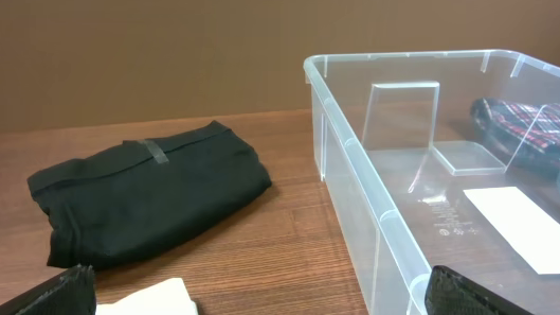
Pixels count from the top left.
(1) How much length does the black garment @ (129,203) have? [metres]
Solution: Around 0.221 metres, longest side.
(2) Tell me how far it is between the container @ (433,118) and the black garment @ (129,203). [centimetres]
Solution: I get 41.2 centimetres.
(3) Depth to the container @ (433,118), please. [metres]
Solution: Estimated at 0.483 metres.
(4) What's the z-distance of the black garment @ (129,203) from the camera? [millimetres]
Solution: The camera is 344 millimetres from the black garment @ (129,203).
